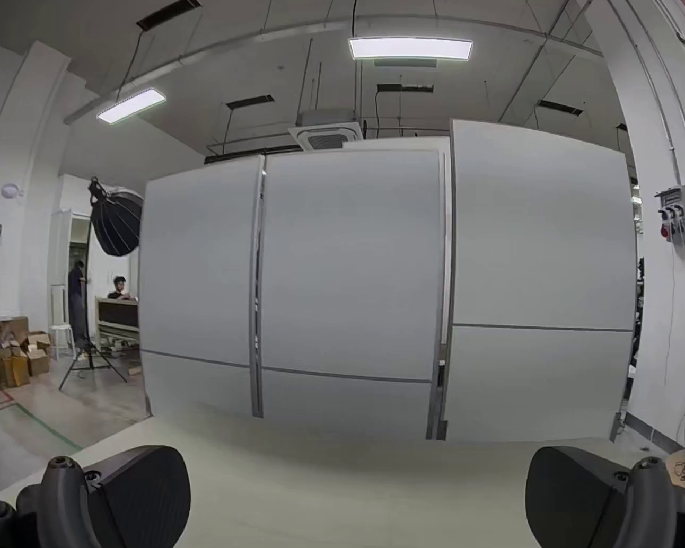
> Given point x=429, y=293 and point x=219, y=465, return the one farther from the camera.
point x=429, y=293
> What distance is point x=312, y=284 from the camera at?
5.2 feet
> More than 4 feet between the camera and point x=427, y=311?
yep
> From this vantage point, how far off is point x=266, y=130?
25.8 feet
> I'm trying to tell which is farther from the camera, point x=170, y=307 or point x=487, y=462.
point x=170, y=307
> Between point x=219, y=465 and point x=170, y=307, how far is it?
4.1 feet
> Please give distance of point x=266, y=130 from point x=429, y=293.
26.5 feet
